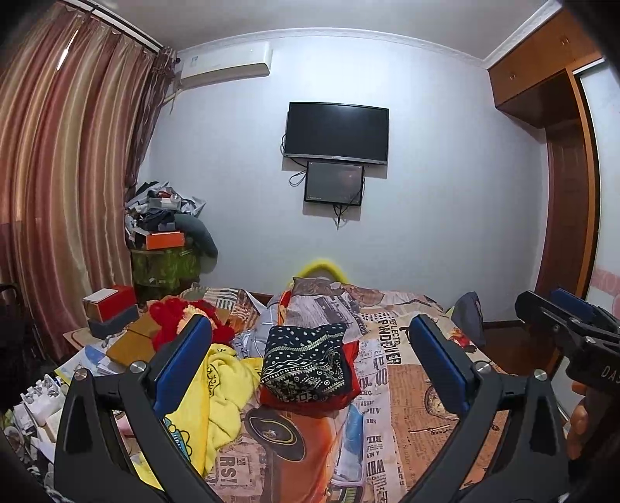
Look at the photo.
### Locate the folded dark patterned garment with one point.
(306, 362)

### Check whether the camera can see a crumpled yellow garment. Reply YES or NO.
YES

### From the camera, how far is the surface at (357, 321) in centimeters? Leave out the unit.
85

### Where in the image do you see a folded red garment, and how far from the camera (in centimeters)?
(310, 406), 45 cm

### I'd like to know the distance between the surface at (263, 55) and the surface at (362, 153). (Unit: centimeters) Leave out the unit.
112

